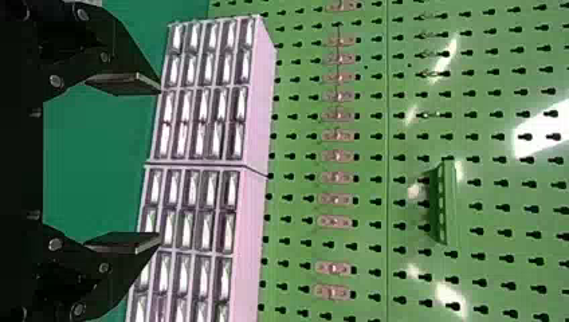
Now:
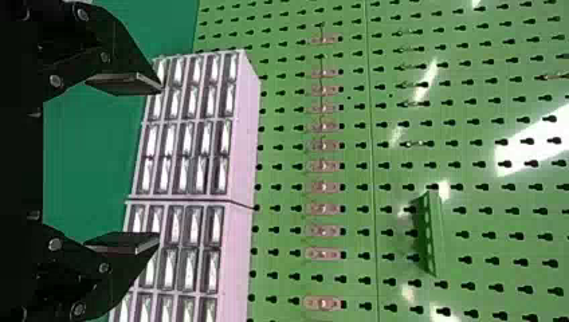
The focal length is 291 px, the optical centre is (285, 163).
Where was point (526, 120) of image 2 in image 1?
[551, 91]
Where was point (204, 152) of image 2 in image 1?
[220, 118]
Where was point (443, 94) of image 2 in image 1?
[464, 64]
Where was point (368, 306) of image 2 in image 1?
[377, 273]
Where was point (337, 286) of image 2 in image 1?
[348, 253]
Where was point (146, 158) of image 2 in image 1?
[164, 124]
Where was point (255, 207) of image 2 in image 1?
[269, 175]
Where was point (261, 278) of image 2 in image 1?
[273, 243]
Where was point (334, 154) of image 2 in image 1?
[349, 125]
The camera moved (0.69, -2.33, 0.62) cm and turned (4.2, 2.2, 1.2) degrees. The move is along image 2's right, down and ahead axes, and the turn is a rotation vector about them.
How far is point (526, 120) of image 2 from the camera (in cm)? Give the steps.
Same point in image 1: (551, 91)
Lens distortion: small
Without the rotation = (551, 91) rotated by (-4.2, -2.2, -1.2) degrees = (526, 110)
Disparity in y = 110 − 120 = -10 px
Pixels from centre = 110 − 163 = -53 px
Depth = (focal length × move down − pixels from centre × move ahead) / disparity = (291 × (-2.33) − (-53) × 0.62) / (-10) = (-678.03 − (-32.86)) / (-10) = -645.17 / (-10) = 64.5 cm
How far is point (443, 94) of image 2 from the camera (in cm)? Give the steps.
Same point in image 1: (464, 64)
Lens distortion: small
Without the rotation = (464, 64) rotated by (-4.2, -2.2, -1.2) degrees = (443, 86)
Disparity in y = 86 − 94 = -8 px, too small to triangulate
Estimated depth ≈ 67.5 cm
